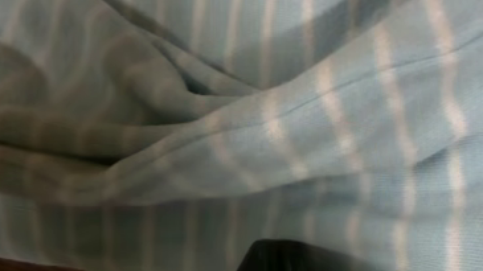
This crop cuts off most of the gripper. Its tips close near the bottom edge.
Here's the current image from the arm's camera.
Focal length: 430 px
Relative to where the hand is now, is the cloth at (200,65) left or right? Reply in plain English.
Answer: Hmm, left.
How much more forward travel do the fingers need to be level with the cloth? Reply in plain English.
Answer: Looks like 2.5 cm.
